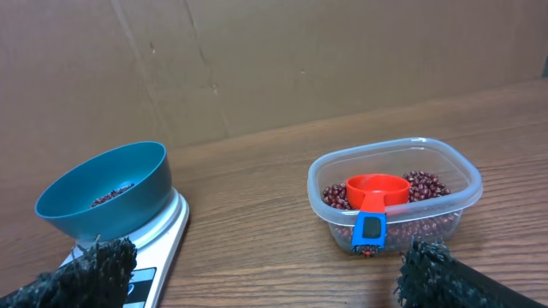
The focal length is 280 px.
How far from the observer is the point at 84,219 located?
30.4 cm

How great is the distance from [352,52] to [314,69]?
8.0 centimetres

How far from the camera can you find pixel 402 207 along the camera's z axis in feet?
0.787

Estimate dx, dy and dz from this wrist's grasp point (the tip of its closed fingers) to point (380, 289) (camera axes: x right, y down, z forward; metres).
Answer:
(0.101, 0.092, 0.161)

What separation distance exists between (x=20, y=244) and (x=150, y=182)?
32.0 centimetres

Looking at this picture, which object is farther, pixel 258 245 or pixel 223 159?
pixel 223 159

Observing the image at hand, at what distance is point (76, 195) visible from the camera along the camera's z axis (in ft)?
1.327

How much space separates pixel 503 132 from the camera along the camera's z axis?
42.1 centimetres

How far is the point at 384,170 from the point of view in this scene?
340mm

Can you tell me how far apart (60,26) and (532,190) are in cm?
81.9

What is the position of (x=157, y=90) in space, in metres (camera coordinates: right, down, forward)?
(-0.249, -0.137, 0.606)

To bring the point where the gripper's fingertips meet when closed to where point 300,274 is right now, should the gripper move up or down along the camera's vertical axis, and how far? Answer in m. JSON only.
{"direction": "down", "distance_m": 0.092}

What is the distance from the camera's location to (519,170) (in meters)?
0.345

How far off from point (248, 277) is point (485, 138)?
40.2cm

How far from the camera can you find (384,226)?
0.209m

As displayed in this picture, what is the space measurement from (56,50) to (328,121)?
59.1cm

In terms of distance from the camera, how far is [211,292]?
0.968ft

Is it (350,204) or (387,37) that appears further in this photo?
(387,37)

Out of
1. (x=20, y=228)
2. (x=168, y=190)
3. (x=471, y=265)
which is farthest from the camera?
(x=20, y=228)

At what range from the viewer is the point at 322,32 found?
1.756 feet

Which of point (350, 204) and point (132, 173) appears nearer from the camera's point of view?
point (350, 204)

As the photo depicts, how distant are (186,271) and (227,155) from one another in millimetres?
278

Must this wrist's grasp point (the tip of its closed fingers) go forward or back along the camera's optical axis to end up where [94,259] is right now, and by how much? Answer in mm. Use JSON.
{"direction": "back", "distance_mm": 20}

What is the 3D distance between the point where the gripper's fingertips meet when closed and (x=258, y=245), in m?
0.256

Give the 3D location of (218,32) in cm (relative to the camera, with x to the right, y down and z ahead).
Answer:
(-10.4, -23.8, 54.6)

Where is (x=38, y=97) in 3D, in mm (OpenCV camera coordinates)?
(-530, -127, 627)

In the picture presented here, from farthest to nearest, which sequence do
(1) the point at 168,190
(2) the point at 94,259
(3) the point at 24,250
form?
(3) the point at 24,250 > (1) the point at 168,190 > (2) the point at 94,259
